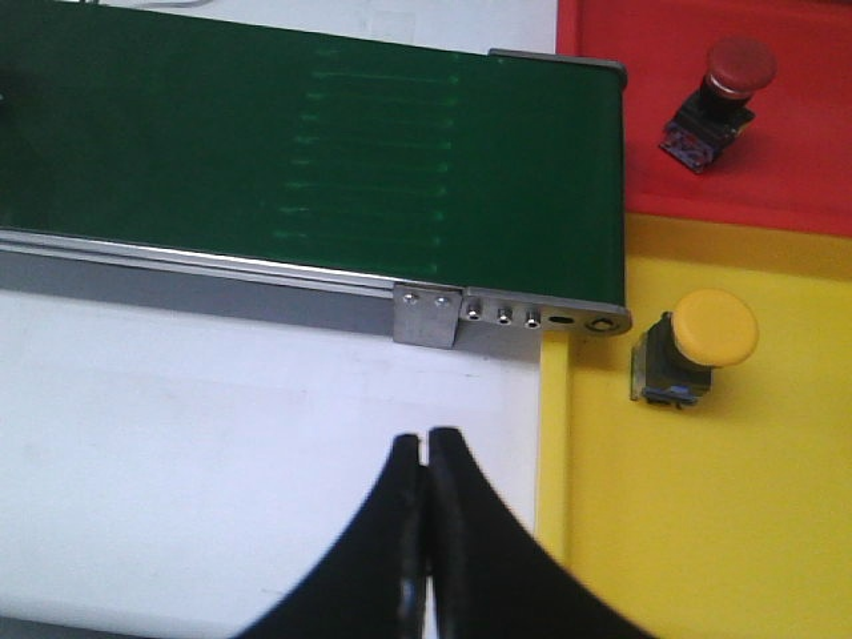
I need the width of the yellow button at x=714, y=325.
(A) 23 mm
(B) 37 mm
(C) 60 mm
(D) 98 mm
(B)
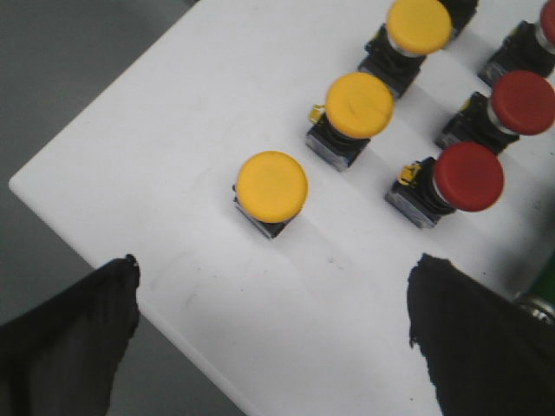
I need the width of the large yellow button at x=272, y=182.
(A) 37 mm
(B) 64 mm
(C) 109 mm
(A)
